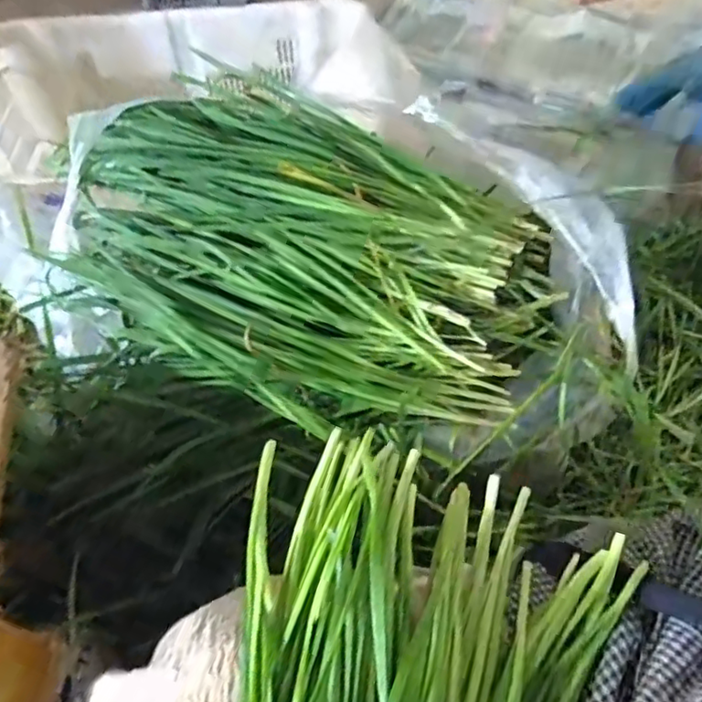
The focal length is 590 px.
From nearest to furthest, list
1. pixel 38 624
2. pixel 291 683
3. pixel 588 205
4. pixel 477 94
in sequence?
pixel 291 683 < pixel 38 624 < pixel 588 205 < pixel 477 94

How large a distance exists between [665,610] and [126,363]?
473 millimetres

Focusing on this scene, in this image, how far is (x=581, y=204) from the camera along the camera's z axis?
65.3 centimetres

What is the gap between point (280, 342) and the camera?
553 mm

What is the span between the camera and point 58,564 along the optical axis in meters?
0.559

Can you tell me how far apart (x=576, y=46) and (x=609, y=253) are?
1.278m

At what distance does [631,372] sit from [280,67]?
2.769ft

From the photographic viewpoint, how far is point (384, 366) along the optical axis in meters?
0.567

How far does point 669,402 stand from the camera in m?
0.909

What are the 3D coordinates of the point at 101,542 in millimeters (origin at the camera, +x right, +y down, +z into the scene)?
(-246, 189, 577)

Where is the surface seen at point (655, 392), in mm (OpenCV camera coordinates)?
(477, 65, 917)

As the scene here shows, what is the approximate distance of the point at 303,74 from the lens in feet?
3.610

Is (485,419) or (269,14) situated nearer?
(485,419)

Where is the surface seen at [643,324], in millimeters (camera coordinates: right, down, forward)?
(500, -45, 1003)

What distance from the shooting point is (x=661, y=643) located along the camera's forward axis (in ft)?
1.082

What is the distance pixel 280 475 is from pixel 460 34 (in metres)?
1.538

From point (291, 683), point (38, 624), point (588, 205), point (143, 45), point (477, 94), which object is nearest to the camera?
point (291, 683)

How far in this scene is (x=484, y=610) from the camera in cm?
33.4

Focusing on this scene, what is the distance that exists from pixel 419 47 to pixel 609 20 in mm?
530

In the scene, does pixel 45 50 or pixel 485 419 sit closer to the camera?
pixel 485 419

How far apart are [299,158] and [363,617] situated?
466mm

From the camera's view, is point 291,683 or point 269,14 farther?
point 269,14

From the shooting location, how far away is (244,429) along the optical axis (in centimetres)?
55.2
